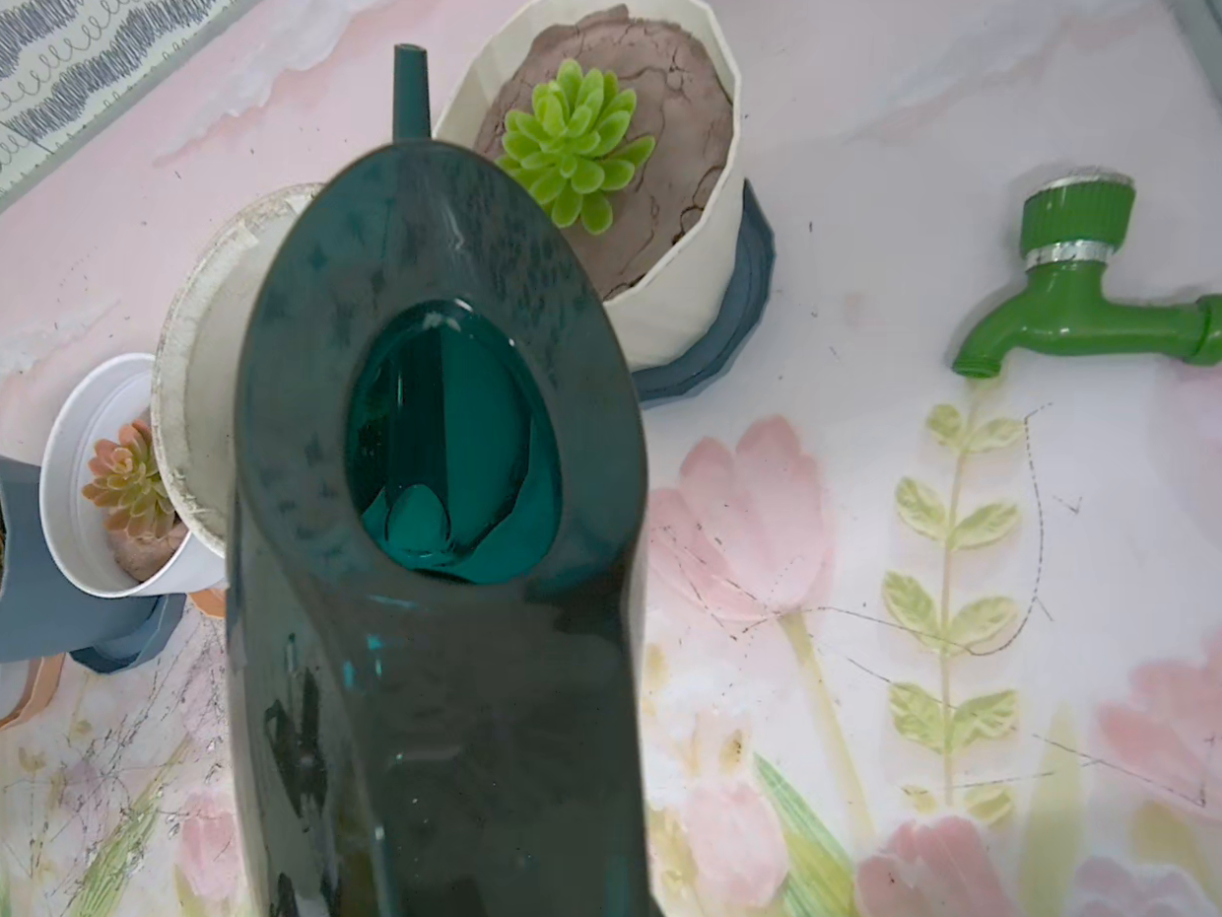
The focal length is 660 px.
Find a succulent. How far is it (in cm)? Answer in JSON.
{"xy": [570, 162], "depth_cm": 26.9}
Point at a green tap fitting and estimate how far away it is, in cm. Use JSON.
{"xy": [1062, 318], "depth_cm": 29.3}
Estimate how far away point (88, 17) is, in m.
0.538
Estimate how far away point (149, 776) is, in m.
0.515
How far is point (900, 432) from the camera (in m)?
0.334
